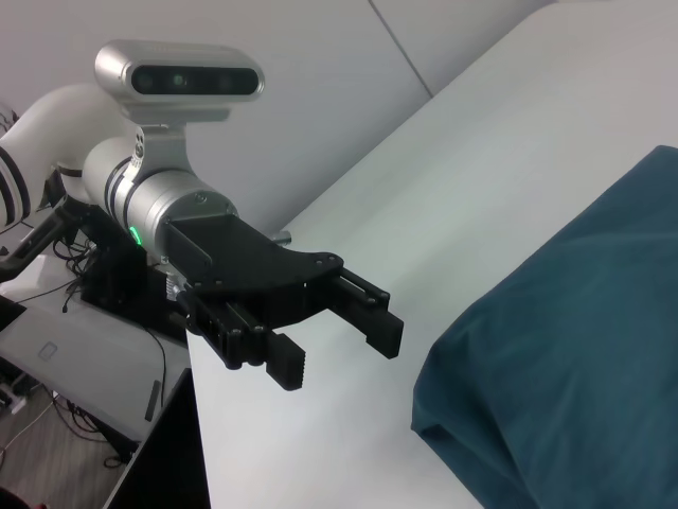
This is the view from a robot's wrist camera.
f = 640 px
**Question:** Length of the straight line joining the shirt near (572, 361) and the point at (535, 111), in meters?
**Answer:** 0.317

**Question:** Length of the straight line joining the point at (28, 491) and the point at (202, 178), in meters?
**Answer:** 2.687

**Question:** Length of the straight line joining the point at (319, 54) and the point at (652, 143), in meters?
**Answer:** 0.446

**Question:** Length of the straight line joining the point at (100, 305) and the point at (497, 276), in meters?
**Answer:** 1.800

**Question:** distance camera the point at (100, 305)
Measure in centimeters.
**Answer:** 203.3

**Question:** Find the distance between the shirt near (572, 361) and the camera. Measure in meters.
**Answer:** 0.368

